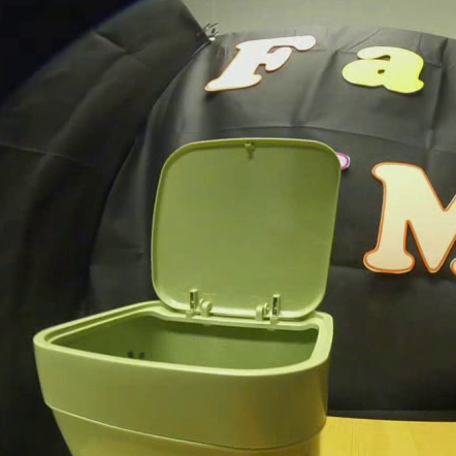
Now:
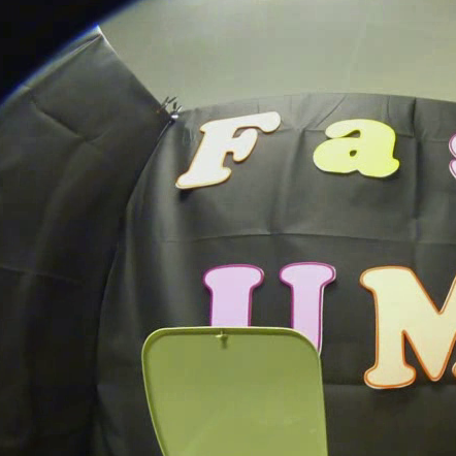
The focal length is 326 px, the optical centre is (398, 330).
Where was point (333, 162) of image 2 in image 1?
[361, 77]
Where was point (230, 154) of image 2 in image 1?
[262, 65]
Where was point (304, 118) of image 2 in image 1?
[339, 42]
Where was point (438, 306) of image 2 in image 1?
[444, 205]
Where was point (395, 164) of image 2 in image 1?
[420, 84]
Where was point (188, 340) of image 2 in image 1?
[211, 154]
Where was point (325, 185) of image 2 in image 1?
[350, 93]
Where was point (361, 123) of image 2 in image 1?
[392, 50]
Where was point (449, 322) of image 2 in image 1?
[452, 220]
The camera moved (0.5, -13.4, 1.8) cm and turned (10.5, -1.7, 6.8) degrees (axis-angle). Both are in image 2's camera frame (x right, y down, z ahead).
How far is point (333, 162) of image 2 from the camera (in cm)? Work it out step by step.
Same point in image 1: (361, 77)
Lens distortion: too large to triangulate
Estimated depth ≈ 71.7 cm
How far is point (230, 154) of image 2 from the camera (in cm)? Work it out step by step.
Same point in image 1: (262, 65)
Lens distortion: too large to triangulate
Estimated depth ≈ 67.2 cm
